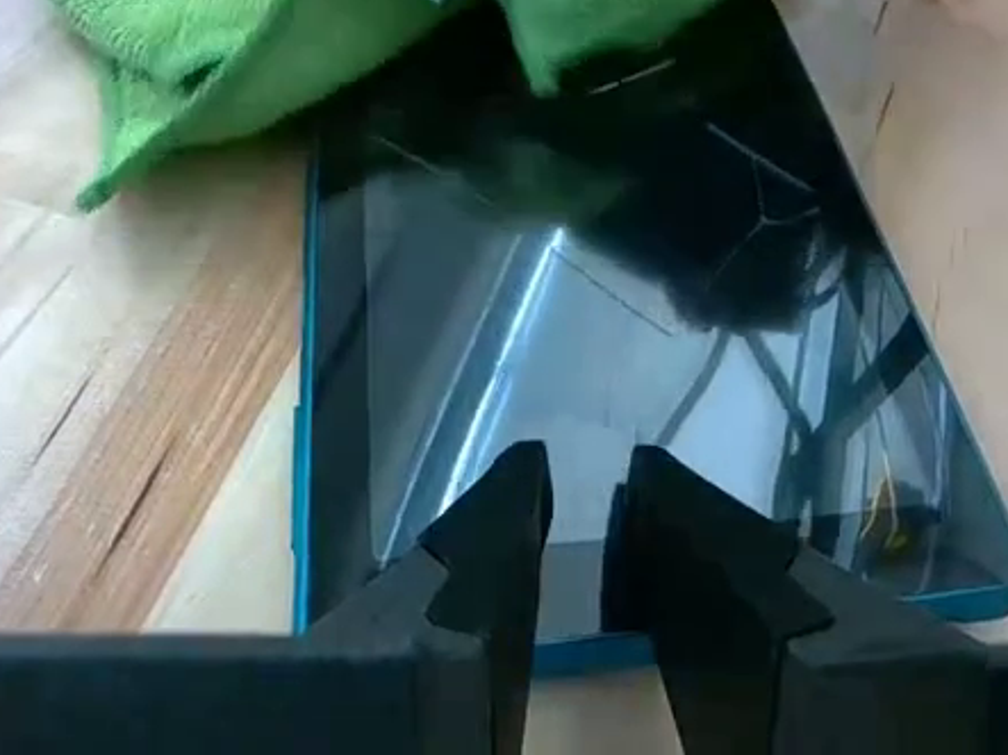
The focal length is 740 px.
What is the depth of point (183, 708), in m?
0.036
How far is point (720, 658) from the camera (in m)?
0.069
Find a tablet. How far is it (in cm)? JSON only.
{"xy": [606, 278], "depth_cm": 12.4}
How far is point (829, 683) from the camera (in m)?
0.050
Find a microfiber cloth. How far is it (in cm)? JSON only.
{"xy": [230, 26], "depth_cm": 13.5}
